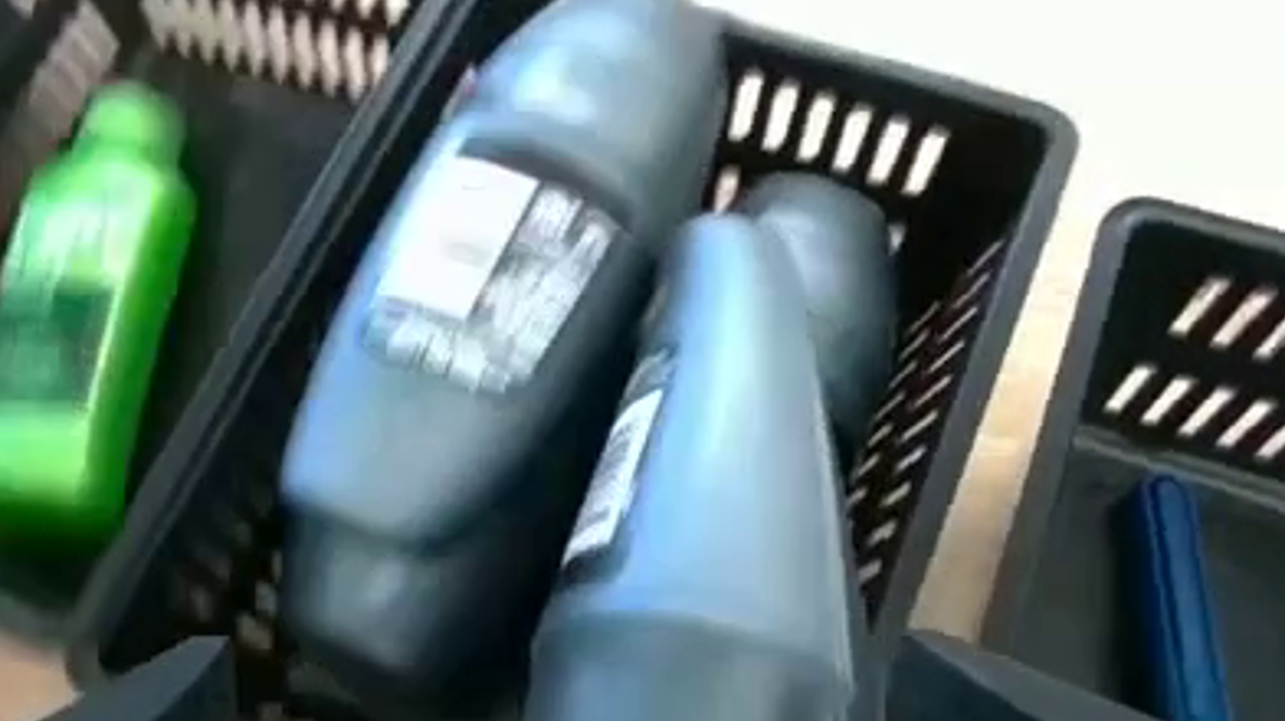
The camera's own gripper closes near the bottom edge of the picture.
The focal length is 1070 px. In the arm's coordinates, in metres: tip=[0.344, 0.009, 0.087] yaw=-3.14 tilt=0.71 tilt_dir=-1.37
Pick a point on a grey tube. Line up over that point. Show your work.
Grey tube: at (706, 614)
Spot straight below the gripper: (597, 718)
Gap right in the picture ≈ 0.013 m
Gap up in the picture ≈ 0.011 m
Picture right, in the arm's axes = (cos(yaw), sin(yaw)) = (cos(-3.14), sin(-3.14)) = (-1.000, -0.002)
Picture up, in the arm's axes = (-sin(yaw), cos(yaw)) = (0.002, -1.000)
Move = gap right × picture right + gap up × picture up = 0.013 × (-1.000, -0.002) + 0.011 × (0.002, -1.000) = (-0.013, -0.011) m
New position = tip + move = (0.344, 0.009) + (-0.013, -0.011) = (0.331, -0.002) m
Length of the move = √((-0.013)² + (-0.011)²) = 0.017 m
Lined up before moving (within 0.02 m)? 0.017 < 0.02, so yes
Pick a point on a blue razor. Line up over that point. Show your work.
Blue razor: at (1175, 598)
Spot straight below the gripper: (597, 718)
Gap right in the picture ≈ 0.098 m
Gap up in the picture ≈ 0.031 m
Picture right, in the arm's axes = (cos(yaw), sin(yaw)) = (cos(-3.14), sin(-3.14)) = (-1.000, -0.002)
Picture up, in the arm's axes = (-sin(yaw), cos(yaw)) = (0.002, -1.000)
Move = gap right × picture right + gap up × picture up = 0.098 × (-1.000, -0.002) + 0.031 × (0.002, -1.000) = (-0.098, -0.031) m
New position = tip + move = (0.344, 0.009) + (-0.098, -0.031) = (0.246, -0.022) m
Length of the move = √((-0.098)² + (-0.031)²) = 0.103 m
Lined up before moving (within 0.02 m)? 0.103 ≥ 0.02, so no
